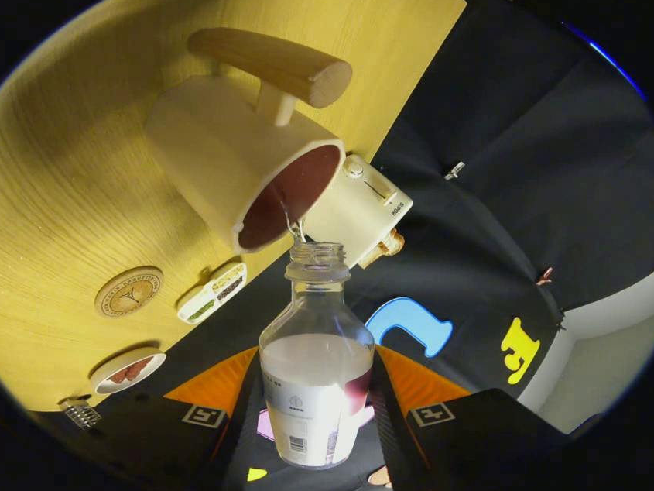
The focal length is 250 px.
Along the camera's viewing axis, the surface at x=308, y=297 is 4.6in out.
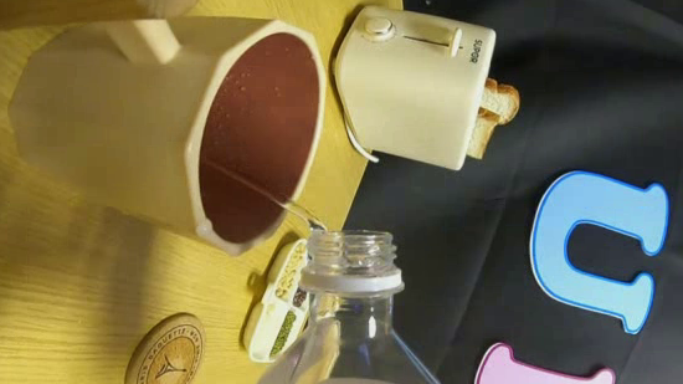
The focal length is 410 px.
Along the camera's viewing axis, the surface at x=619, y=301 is 24.2in out.
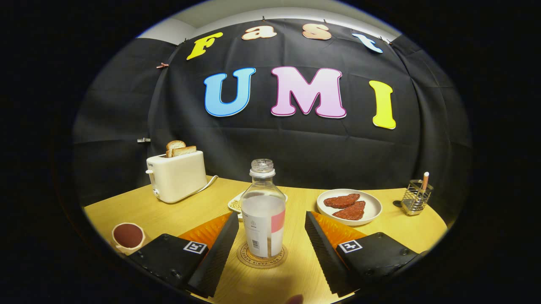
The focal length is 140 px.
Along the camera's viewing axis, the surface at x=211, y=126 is 26.7in out.
